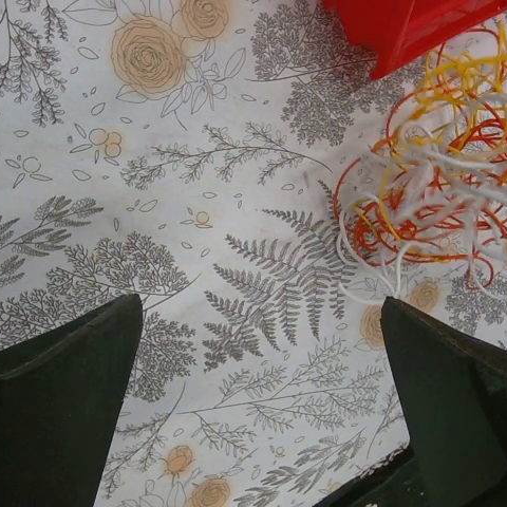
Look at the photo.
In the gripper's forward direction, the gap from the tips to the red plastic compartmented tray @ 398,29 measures 6 in.
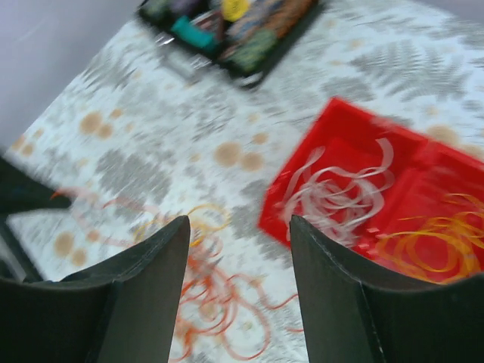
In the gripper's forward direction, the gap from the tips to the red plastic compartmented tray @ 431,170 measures 5 in.
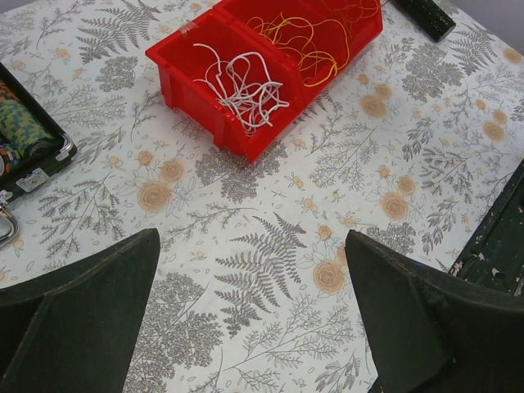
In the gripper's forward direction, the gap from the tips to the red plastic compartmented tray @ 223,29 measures 14 in.
